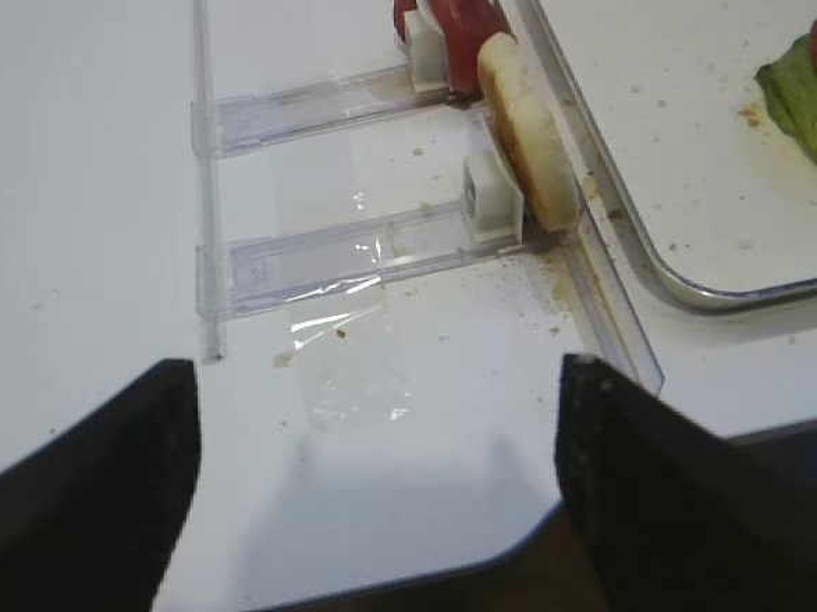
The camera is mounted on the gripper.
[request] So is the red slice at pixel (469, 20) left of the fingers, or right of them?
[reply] Looks like right.
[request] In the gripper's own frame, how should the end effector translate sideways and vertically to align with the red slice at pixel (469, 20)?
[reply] Go 4.8 cm right and 5.1 cm up.
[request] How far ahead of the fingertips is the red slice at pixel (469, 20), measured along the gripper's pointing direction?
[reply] 24.4 cm in the pointing direction.
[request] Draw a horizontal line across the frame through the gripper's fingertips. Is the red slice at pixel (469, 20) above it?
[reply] Yes.
